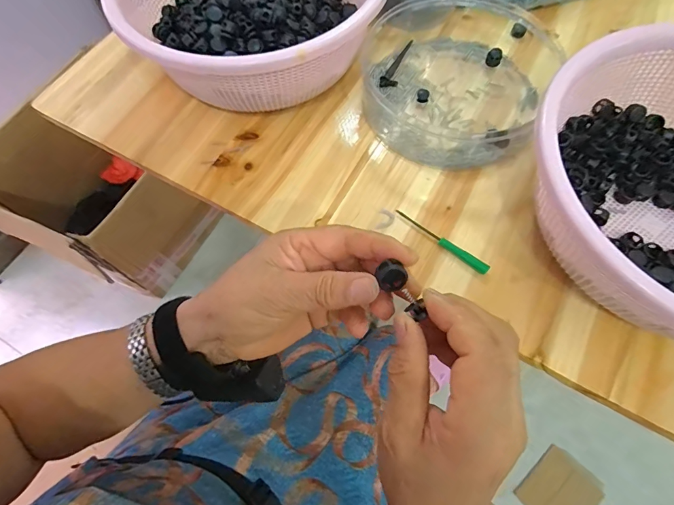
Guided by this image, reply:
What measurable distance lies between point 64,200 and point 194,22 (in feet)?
3.247

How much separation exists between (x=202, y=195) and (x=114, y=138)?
0.130 metres

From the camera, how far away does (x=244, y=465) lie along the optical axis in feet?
1.297

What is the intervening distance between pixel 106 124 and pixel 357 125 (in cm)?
27.8

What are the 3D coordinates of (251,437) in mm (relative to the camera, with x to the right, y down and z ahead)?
(-94, 204, 430)

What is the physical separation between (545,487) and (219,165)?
105.7cm

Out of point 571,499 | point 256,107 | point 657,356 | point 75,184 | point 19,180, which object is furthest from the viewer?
point 75,184

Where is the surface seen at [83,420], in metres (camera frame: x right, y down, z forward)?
(-0.180, 0.120, 0.279)

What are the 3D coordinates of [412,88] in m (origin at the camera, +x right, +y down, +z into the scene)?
(0.084, -0.183, 0.437)

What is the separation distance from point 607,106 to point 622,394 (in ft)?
0.850

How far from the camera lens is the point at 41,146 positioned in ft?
3.442

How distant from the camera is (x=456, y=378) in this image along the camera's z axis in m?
0.178

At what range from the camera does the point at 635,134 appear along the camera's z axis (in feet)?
1.229

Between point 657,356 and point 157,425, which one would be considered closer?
point 657,356

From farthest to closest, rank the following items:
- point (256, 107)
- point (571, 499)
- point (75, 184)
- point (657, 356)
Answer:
point (75, 184), point (571, 499), point (256, 107), point (657, 356)

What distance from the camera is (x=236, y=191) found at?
0.393m

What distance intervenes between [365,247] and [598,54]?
269 mm

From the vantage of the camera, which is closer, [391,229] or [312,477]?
[391,229]

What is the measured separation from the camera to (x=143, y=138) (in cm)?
42.6

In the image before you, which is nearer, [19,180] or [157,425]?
[157,425]

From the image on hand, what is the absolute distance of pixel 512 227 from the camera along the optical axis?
0.370m

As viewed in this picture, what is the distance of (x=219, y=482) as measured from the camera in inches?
13.81

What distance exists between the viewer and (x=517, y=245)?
0.362m
